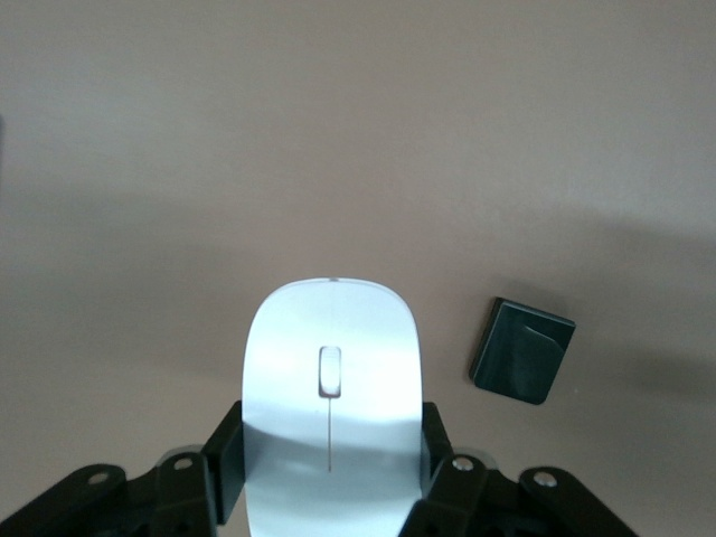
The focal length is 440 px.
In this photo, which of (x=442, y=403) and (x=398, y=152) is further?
(x=442, y=403)

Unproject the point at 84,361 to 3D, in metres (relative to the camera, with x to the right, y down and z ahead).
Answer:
(-0.254, 0.081, 0.394)

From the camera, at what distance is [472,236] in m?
0.384

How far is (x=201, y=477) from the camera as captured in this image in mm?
108

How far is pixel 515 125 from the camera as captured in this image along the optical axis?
0.370 meters

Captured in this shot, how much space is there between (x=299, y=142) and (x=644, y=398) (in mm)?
400

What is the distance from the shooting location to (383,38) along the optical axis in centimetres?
35.7

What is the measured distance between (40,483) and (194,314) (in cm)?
22.7

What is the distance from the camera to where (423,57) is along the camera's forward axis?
0.360 metres

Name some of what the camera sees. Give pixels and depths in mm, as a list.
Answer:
- white mouse (332, 380): 137 mm

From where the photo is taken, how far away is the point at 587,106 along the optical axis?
1.211 feet

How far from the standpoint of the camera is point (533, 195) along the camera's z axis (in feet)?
1.244

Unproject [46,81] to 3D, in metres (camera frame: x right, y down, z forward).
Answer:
(-0.262, -0.160, 0.358)

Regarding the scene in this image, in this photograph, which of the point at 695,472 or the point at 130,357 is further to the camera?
the point at 695,472

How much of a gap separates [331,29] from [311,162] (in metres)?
0.109

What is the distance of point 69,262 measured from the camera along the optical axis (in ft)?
1.249

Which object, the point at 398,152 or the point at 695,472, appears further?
the point at 695,472

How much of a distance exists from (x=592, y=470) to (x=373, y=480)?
1.246 ft
